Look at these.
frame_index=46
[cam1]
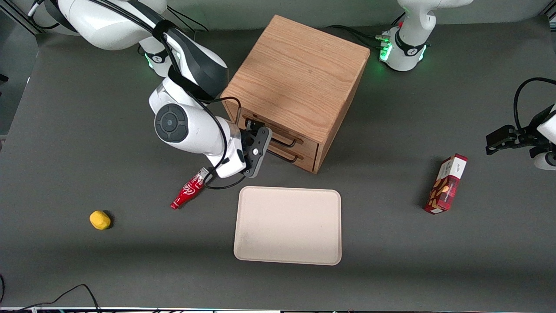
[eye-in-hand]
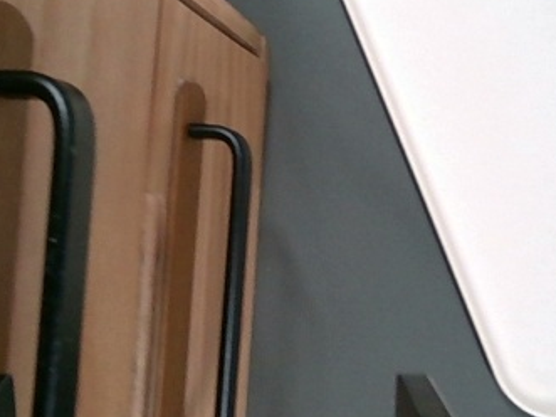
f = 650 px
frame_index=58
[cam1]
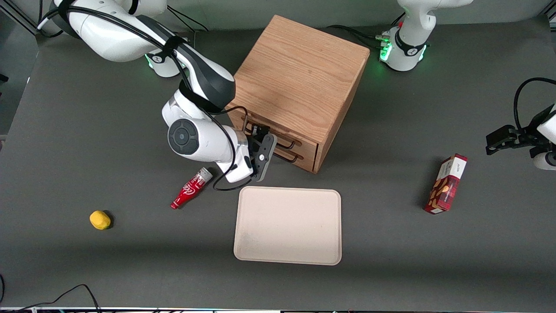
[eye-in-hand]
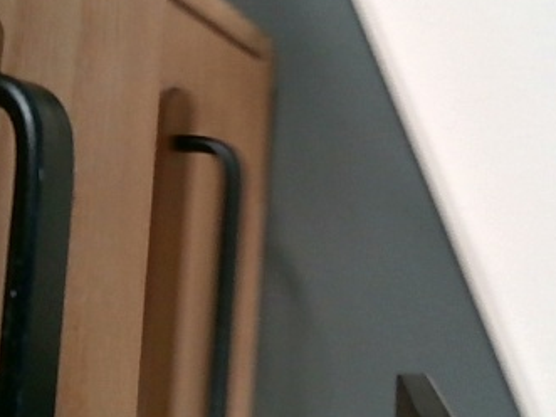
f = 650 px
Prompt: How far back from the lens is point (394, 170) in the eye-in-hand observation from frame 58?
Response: Somewhere near 38 centimetres.

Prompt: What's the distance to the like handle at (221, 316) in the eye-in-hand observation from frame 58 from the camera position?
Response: I'd say 29 centimetres.

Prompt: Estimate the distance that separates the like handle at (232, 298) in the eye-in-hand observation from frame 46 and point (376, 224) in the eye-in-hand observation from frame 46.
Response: About 13 centimetres, straight-line.

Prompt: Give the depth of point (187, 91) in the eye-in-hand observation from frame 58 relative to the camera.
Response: The depth is 29 centimetres.

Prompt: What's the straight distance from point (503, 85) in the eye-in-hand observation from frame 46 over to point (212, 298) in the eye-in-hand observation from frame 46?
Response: Just about 22 centimetres.

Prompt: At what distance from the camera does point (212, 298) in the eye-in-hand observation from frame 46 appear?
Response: About 35 centimetres from the camera.

